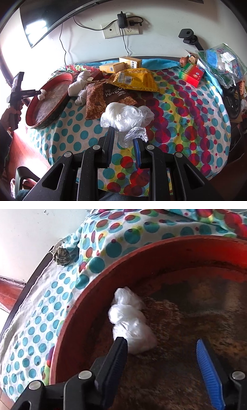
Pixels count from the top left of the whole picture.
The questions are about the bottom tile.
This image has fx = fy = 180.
> What depth does the camera see the red tray at [222, 249] at in centimeters? Just the number.
19.8
> Estimate, in the real 3D scene, the distance from the red tray at [222, 249] to the spot at [108, 257]. Measure in centimeters. Just the number.
16.3
> Which sits closer to the camera, the spot at [191, 371] or the spot at [29, 323], in this frame?
spot at [191, 371]
> is the spot at [99, 345] further away than 10 cm from cam
Yes
> Is the gap between the camera and the spot at [108, 257] smaller than 61 cm?
Yes
> Tell me the distance between the spot at [91, 255] and the spot at [99, 345]. Measure in centimeters. Just the number.
17.1
> Straight-line distance, the spot at [23, 249] to the spot at [19, 316] in centimeters? Just the number.
43.4
> Say which is more distant from the camera: the spot at [23, 249] or the spot at [19, 316].
spot at [23, 249]
